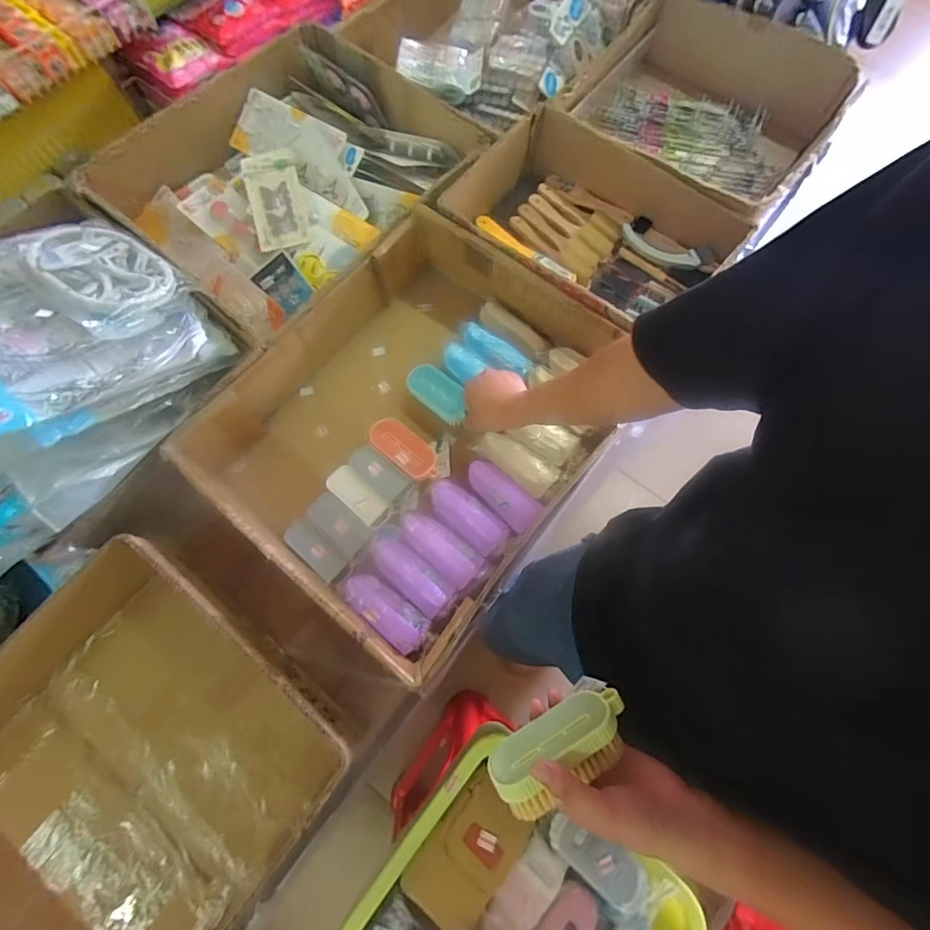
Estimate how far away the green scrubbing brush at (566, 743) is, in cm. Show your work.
Edge pixels: (496, 792), (623, 707)
True size parallel to the image plane ≈ 14.1 cm
Apparent size = √((623 − 496)² + (792 − 707)²) = 153 px
Focal length ≈ 460 px
Distance from the camera = focal length × true size / apparent size = 460 × 14.1 / 153 = 42.4 cm
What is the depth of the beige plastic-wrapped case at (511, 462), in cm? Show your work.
Edge pixels: (479, 438), (551, 487)
True size parallel to the image plane ≈ 13.5 cm
Apparent size = √((551 − 479)² + (487 − 438)²) = 87 px
Distance from the camera = focal length × true size / apparent size = 460 × 13.5 / 87 = 71.4 cm
